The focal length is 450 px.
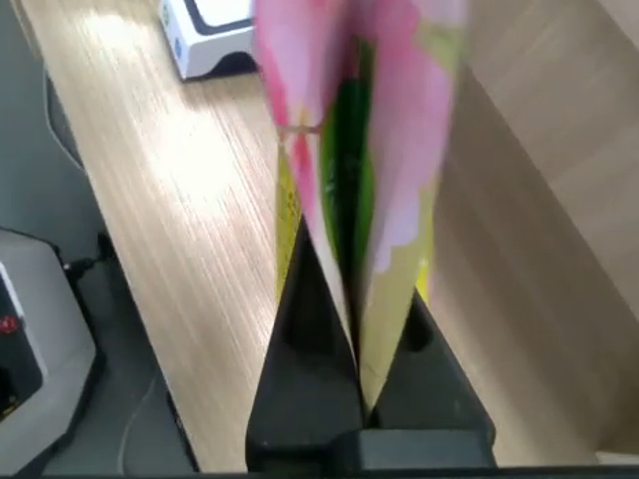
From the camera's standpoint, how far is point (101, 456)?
0.888m

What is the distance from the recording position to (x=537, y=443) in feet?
1.383

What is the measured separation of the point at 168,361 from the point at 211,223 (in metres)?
0.127

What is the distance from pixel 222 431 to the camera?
342mm

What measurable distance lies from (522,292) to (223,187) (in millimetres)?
330

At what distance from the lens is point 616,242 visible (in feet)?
1.533

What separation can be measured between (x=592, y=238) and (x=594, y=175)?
0.223 feet

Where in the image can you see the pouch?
[358, 157]

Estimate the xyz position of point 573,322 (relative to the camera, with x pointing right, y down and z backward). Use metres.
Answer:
(0.269, 0.089, -0.491)

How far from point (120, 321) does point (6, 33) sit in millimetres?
903

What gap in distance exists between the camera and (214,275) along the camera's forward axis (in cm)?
38.8

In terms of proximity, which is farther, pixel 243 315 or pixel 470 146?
pixel 470 146

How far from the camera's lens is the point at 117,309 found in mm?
1009

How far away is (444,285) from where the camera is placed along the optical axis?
0.461 m

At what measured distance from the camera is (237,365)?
364mm

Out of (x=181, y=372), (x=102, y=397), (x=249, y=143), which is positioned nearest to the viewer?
(x=181, y=372)

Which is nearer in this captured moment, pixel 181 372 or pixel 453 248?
pixel 181 372

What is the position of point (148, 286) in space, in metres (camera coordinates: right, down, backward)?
(-0.143, 0.039, -0.366)
